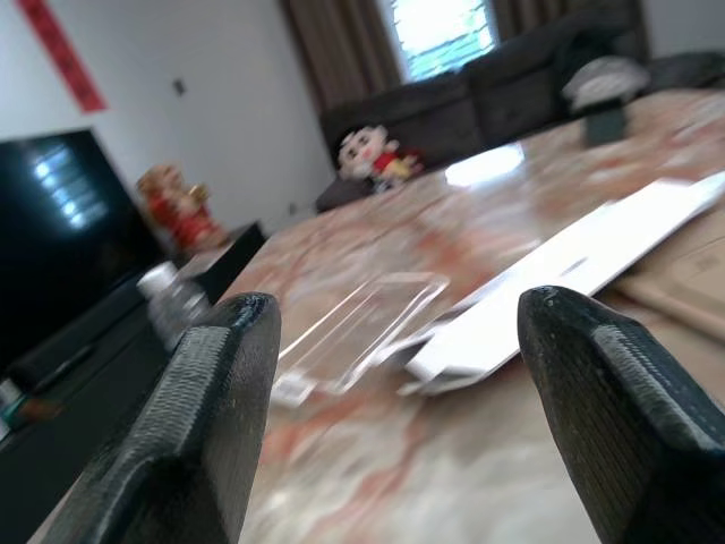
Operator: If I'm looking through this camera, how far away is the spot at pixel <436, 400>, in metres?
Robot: approximately 0.327 m
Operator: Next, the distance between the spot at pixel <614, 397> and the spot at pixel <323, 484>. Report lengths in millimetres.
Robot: approximately 272 mm
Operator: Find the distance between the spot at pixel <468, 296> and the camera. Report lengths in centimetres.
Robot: approximately 41.3 cm
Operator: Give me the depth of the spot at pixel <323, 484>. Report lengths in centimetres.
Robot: approximately 29.9 cm
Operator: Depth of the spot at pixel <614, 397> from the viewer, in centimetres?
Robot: approximately 6.5 cm
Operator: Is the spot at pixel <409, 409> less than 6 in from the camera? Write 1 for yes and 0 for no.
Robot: 0
